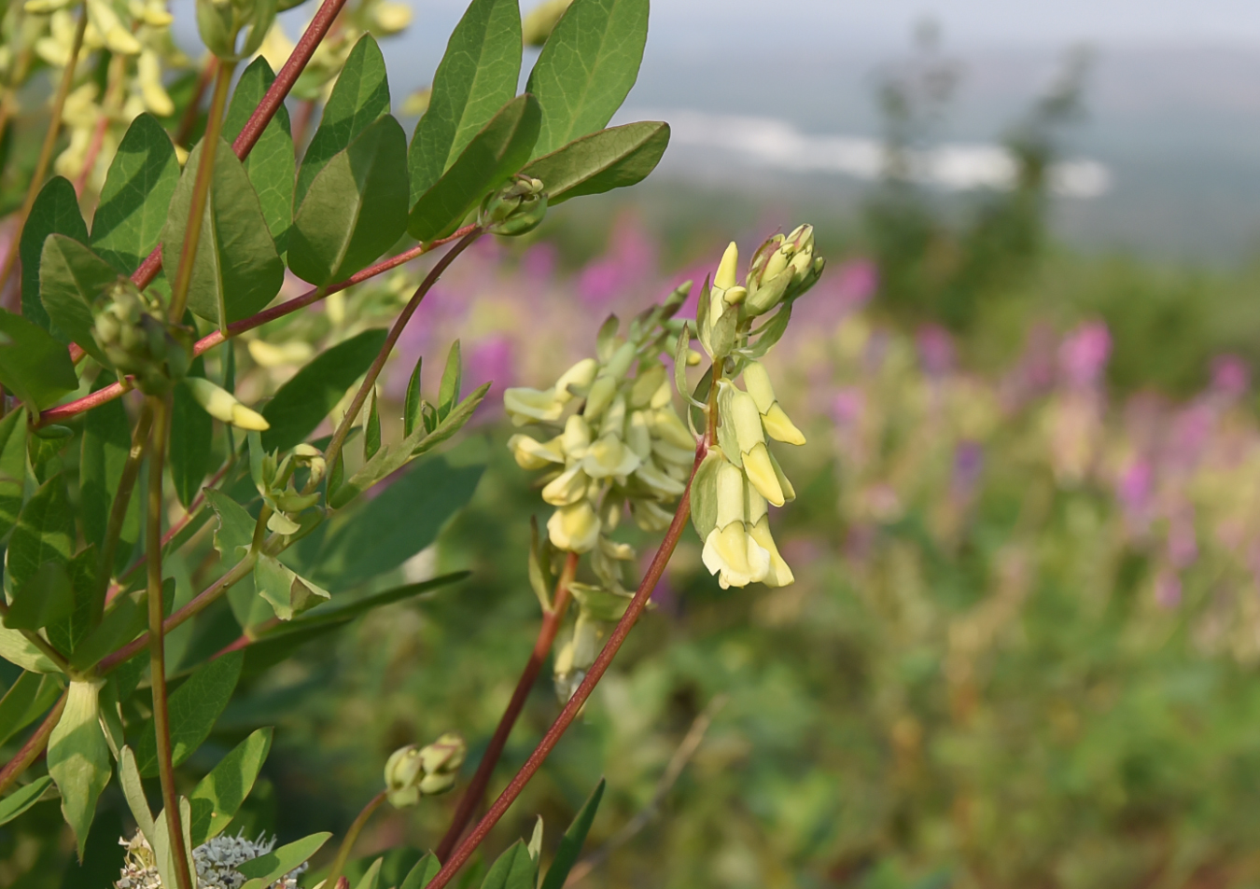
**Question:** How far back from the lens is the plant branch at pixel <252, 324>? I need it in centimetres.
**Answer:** 27.5 cm

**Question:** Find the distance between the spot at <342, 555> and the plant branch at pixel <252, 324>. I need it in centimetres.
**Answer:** 10.1 cm

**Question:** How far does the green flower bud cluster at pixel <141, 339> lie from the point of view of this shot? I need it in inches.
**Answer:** 9.0 in

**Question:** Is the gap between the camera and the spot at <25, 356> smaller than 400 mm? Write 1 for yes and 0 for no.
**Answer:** 1

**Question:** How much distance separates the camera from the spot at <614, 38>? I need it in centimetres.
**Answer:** 28.8 cm

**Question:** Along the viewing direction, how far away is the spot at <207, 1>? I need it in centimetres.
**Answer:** 23.3 cm

